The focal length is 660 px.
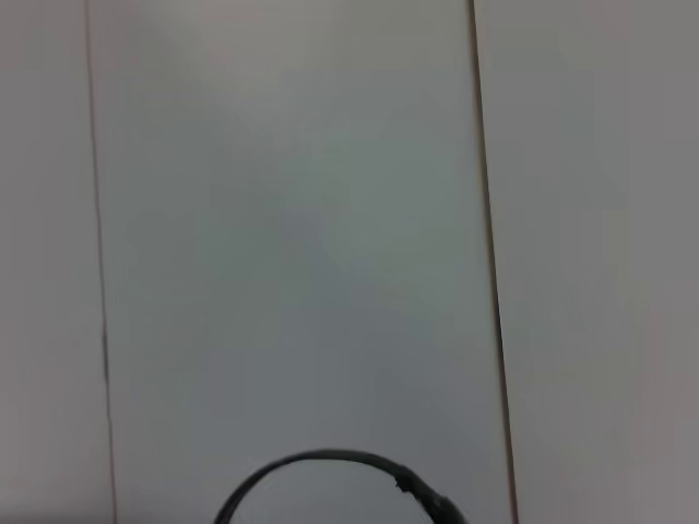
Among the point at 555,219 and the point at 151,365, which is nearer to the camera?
the point at 555,219

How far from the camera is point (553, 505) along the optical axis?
469 mm

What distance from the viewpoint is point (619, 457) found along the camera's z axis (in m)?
0.451

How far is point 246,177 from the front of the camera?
1.938 feet

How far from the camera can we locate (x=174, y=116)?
2.056 ft

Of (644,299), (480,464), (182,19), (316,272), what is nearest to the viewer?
(644,299)

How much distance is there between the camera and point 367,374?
0.534m

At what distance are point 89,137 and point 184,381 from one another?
264 millimetres

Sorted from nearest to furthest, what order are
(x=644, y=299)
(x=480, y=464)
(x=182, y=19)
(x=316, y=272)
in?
(x=644, y=299) < (x=480, y=464) < (x=316, y=272) < (x=182, y=19)

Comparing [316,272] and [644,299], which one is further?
[316,272]

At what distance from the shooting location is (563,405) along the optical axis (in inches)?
18.37

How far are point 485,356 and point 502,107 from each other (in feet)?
0.603

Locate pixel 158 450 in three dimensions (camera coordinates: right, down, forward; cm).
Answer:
(-18.7, 17.7, 63.1)

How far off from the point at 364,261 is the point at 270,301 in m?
0.098

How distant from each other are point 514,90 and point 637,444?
0.260m

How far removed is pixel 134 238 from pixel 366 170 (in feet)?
0.832

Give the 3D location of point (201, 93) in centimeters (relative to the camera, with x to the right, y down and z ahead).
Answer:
(-14.3, -15.7, 61.4)

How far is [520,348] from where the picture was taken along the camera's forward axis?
479 mm

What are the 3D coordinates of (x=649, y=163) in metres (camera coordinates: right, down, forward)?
(0.194, -0.067, 0.443)

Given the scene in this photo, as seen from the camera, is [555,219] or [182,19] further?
[182,19]

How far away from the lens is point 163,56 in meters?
0.632

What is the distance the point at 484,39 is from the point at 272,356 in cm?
31.0

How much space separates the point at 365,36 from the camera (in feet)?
1.779
